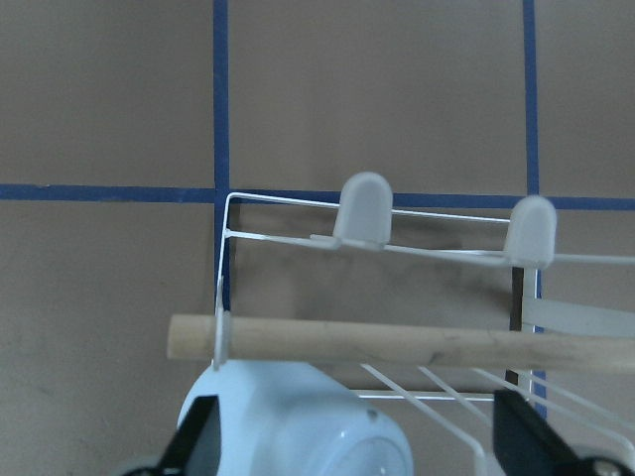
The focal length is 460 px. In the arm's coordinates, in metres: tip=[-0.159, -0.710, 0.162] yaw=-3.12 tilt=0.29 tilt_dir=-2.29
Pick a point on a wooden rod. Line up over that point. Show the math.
Wooden rod: pixel (397, 342)
Where the gripper would land: (328, 380)
Error right in the picture ~ 0.011 m
Error up in the picture ~ 0.022 m
Picture right, in the arm's axes = (cos(yaw), sin(yaw)) = (cos(-3.12), sin(-3.12)) = (-1.000, -0.022)
Picture up, in the arm's axes = (-sin(yaw), cos(yaw)) = (0.022, -1.000)
Move = error right * picture right + error up * picture up = 0.011 * (-1.000, -0.022) + 0.022 * (0.022, -1.000) = (-0.011, -0.022) m
Target = tip + move = (-0.159, -0.710) + (-0.011, -0.022) = (-0.170, -0.732) m
Length of the move = sqrt((-0.011)**2 + (-0.022)**2) = 0.025 m
Lined up already (within 0.02 m)? 0.025 >= 0.02, so no
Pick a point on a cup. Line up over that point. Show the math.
Cup: pixel (298, 426)
Where the gripper would land: (328, 380)
Error right in the picture ~ -0.016 m
Error up in the picture ~ -0.013 m
Picture right, in the arm's axes = (cos(yaw), sin(yaw)) = (cos(-3.12), sin(-3.12)) = (-1.000, -0.022)
Picture up, in the arm's axes = (-sin(yaw), cos(yaw)) = (0.022, -1.000)
Move = error right * picture right + error up * picture up = -0.016 * (-1.000, -0.022) + (-0.013) * (0.022, -1.000) = (0.016, 0.013) m
Target = tip + move = (-0.159, -0.710) + (0.016, 0.013) = (-0.143, -0.697) m
Length of the move = sqrt(0.016**2 + 0.013**2) = 0.021 m
Lined up already (within 0.02 m)? 0.021 >= 0.02, so no
